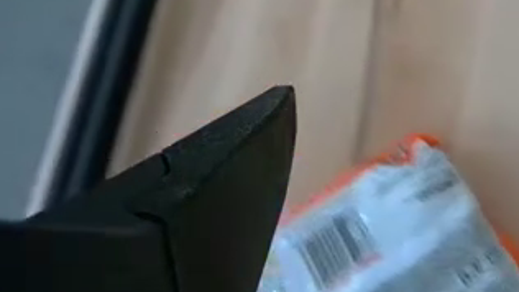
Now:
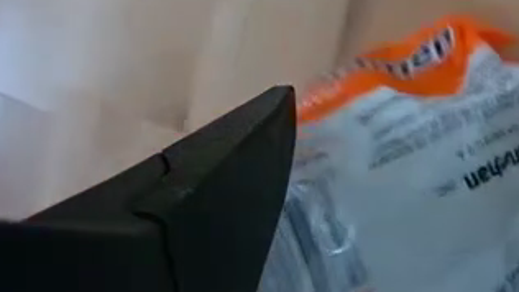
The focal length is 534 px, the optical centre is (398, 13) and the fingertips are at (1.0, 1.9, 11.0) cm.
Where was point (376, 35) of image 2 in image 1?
[374, 147]
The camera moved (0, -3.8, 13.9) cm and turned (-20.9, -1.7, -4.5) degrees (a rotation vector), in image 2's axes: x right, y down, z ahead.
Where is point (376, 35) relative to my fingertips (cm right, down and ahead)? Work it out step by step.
Same point in image 1: (374, 147)
Lens distortion: small
Without the rotation = (374, 147) rotated by (20.9, 1.7, 4.5) degrees = (388, -52)
Shift in y = -52 − 35 = -87 px
Pixels from centre = -52 − 13 = -65 px
Depth = (focal length × move down − pixels from centre × move ahead) / shift = (534 × (-3.8) − (-65) × 13.9) / (-87) = (-2029.2 − (-903.5)) / (-87) = -1125.7 / (-87) = 12.9 cm
Right of the camera = (x − centre x) × depth / focal length = (376 − 398) × 12.9 / 534 = -0.5 cm
Down from the camera = (y − centre y) × depth / focal length = (35 − 13) × 12.9 / 534 = 0.5 cm
Offset = (right, down, depth) − fingertips = (-0.5, 0.5, 12.9) − (1.0, 1.9, 11.0) = (-1.5, -1.4, 1.9) cm
Between the fingers? no
